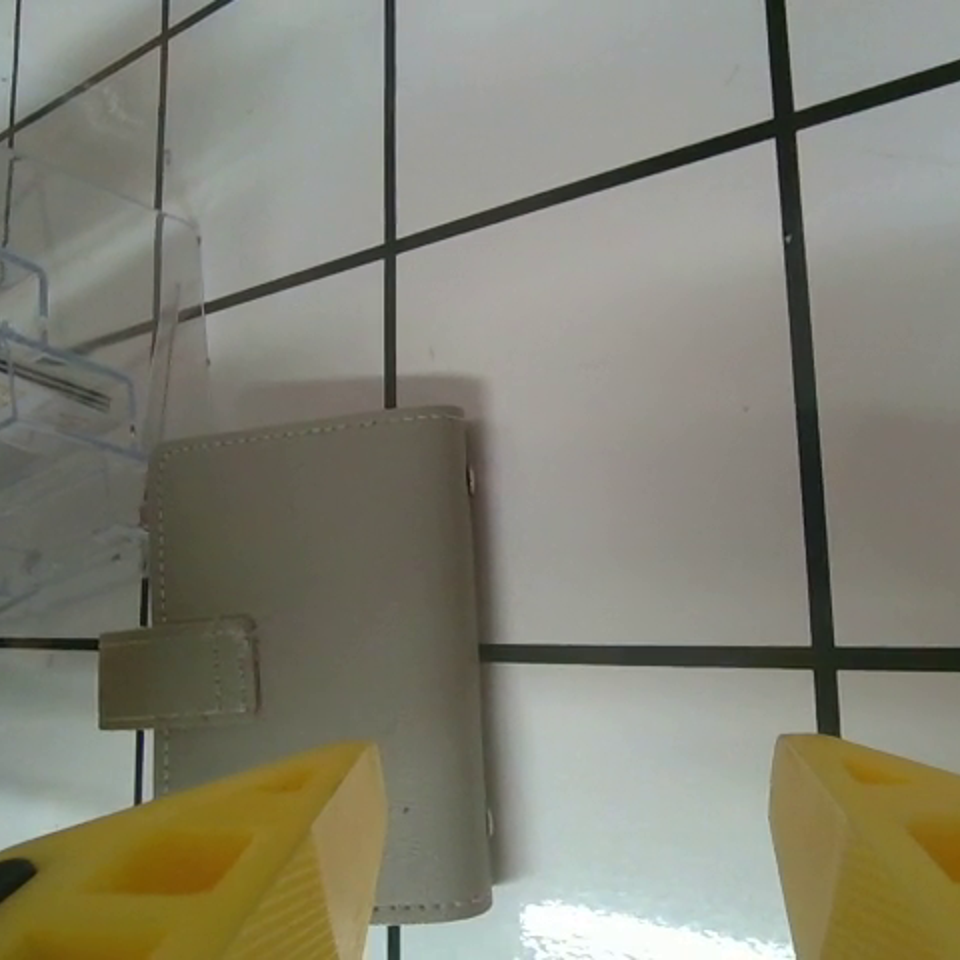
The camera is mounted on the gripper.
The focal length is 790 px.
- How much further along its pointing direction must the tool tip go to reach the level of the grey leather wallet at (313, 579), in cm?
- about 7 centimetres
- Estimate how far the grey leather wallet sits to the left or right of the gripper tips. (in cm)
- left 5 centimetres
